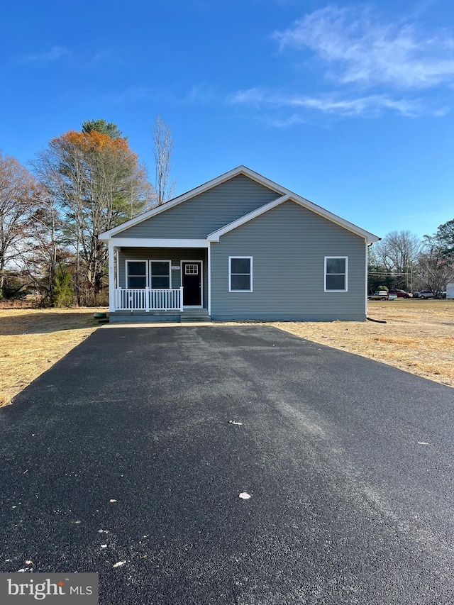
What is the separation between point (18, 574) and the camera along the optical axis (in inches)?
65.3

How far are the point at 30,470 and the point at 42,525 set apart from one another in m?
0.77

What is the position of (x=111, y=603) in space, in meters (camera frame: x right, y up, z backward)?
(-0.50, -1.30, -1.48)

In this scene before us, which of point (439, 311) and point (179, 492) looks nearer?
point (179, 492)

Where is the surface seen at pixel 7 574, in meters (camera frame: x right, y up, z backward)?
(-1.05, -1.31, -1.65)

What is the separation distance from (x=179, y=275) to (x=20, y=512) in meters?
13.7

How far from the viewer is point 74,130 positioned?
89.0 ft

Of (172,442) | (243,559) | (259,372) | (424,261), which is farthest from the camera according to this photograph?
(424,261)

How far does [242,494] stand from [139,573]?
85 cm

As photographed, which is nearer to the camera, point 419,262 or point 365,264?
point 365,264

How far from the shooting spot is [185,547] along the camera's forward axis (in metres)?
1.81

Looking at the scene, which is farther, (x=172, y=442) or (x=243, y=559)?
(x=172, y=442)

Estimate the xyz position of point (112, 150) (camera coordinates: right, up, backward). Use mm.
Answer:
(-9022, 11955, -27141)

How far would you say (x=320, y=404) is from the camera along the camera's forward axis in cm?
417

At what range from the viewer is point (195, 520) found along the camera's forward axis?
2.04 meters

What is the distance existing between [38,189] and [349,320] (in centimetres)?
2353

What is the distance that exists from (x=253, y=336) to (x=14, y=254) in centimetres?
2322

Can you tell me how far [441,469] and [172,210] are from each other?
13.1 metres

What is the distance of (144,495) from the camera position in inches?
90.2

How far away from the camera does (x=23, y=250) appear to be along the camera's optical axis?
84.2 ft

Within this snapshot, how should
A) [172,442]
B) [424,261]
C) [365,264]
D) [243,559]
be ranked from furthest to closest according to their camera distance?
1. [424,261]
2. [365,264]
3. [172,442]
4. [243,559]

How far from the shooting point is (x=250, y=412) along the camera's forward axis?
12.7 feet

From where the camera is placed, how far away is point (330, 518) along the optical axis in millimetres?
2070
